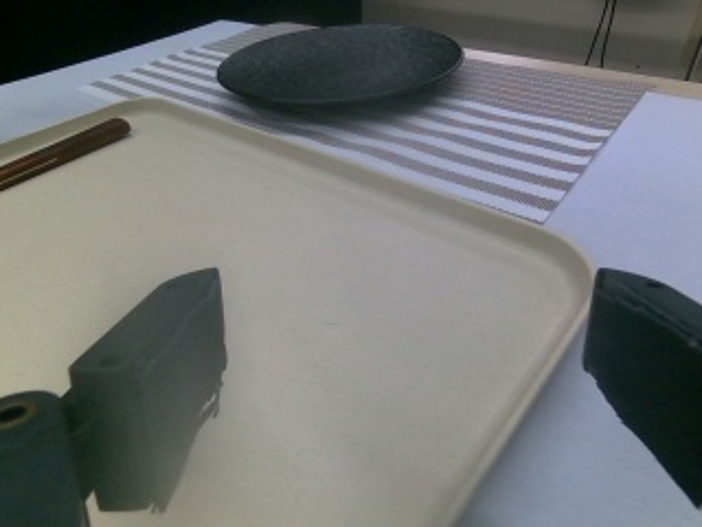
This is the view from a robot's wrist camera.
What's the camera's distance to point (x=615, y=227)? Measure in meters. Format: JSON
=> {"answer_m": 0.230}
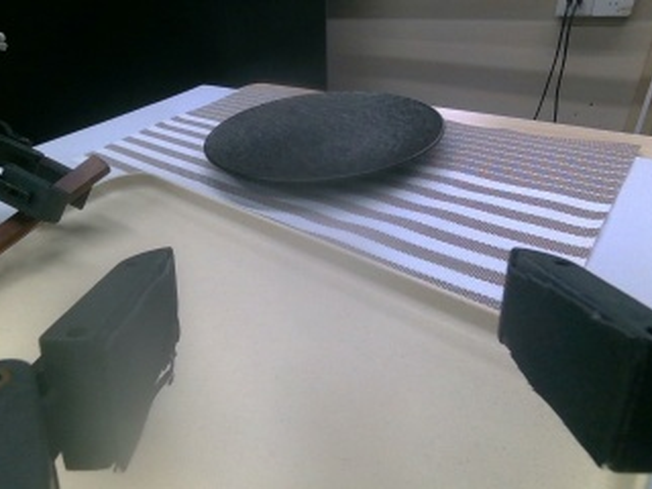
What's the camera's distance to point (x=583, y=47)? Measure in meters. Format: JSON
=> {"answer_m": 1.256}
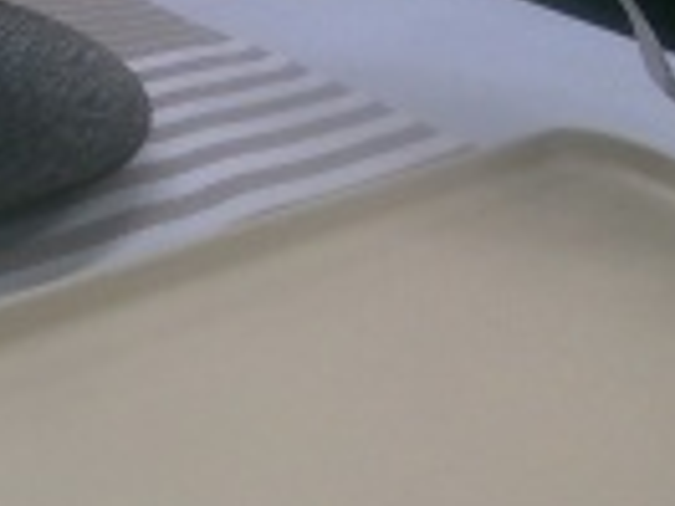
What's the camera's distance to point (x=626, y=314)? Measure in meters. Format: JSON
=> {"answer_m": 0.363}
